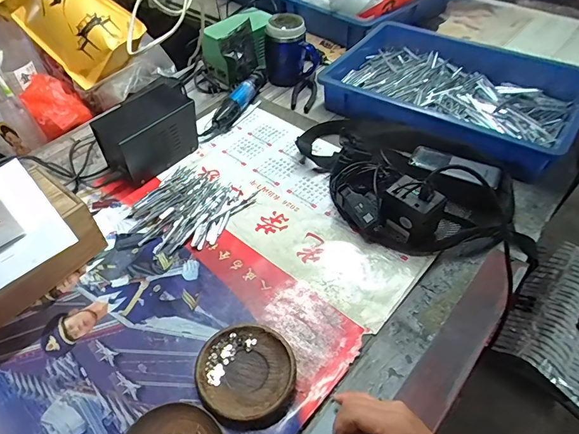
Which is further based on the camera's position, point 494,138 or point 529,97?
point 529,97

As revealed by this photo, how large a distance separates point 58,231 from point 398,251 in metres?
0.467

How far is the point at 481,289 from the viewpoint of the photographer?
548 millimetres

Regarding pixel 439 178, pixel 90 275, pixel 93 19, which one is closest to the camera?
pixel 90 275

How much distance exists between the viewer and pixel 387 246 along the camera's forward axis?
58.6 centimetres

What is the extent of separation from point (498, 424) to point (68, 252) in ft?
3.650

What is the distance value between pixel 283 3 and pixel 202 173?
0.569 m

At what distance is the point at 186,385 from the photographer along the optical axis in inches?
17.66

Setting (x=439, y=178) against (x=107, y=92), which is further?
(x=107, y=92)

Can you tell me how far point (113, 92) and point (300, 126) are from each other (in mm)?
415

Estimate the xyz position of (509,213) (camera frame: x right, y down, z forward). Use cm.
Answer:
(32.9, -0.4, 62.1)

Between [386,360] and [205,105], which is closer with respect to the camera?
[386,360]

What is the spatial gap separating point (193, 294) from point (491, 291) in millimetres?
404

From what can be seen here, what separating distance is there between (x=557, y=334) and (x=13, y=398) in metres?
1.192

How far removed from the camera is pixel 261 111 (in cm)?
80.2

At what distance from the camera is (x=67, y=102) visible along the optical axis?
747 millimetres

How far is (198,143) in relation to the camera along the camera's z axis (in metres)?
0.737

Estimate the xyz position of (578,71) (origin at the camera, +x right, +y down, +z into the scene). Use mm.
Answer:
(544, -275, 797)

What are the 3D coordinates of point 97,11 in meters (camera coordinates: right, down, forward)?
(-0.398, -0.426, 0.778)

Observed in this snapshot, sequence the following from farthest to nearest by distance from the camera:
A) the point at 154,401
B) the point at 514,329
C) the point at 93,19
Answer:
the point at 514,329
the point at 93,19
the point at 154,401

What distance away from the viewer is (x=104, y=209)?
62.7cm

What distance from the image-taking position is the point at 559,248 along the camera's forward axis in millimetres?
1256

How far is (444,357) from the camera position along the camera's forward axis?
47.6 cm
